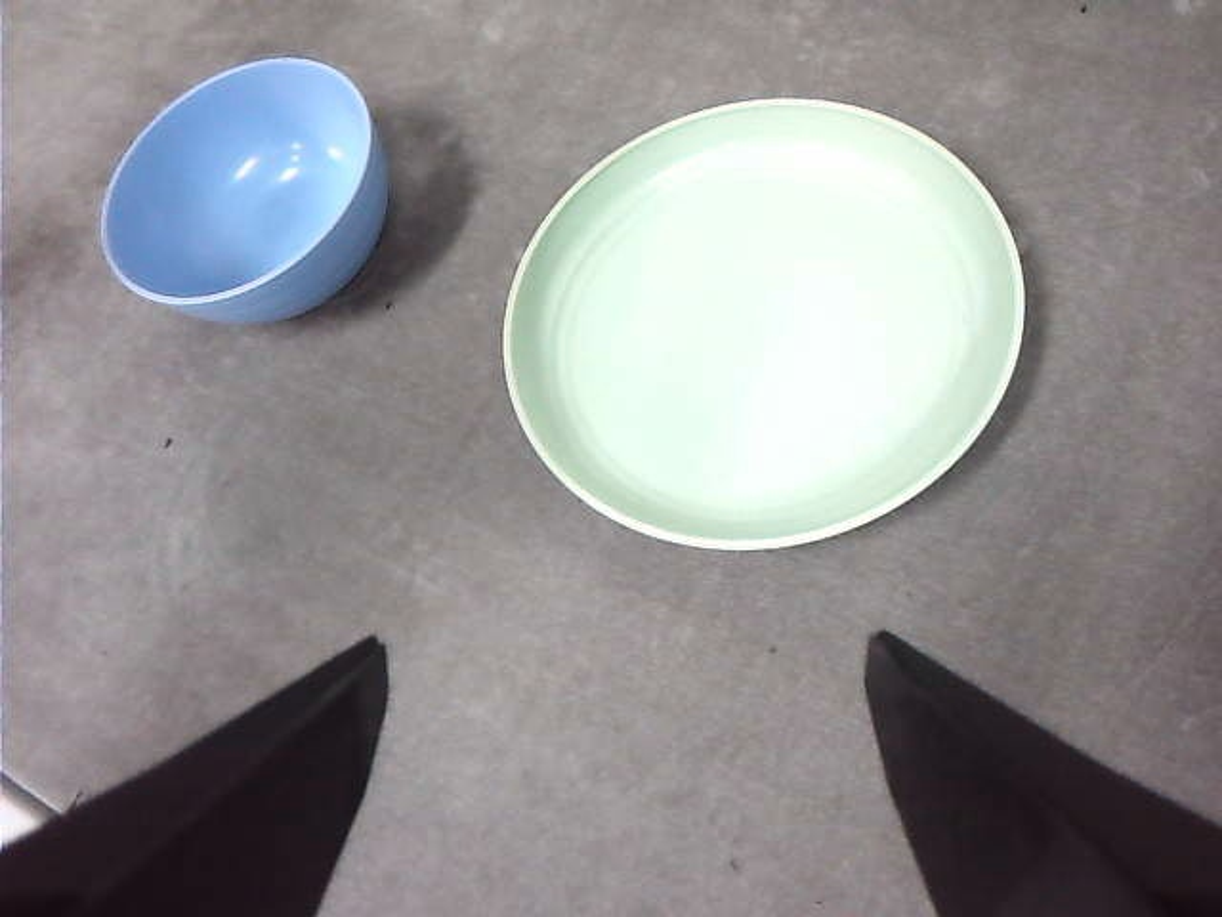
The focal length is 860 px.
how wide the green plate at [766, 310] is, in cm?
19.9 centimeters
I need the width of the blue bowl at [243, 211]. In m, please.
0.131 meters
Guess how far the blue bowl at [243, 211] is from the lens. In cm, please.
43.4 centimeters
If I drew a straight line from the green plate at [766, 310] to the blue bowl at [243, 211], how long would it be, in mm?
270 millimeters
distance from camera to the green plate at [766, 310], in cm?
35.6 centimeters
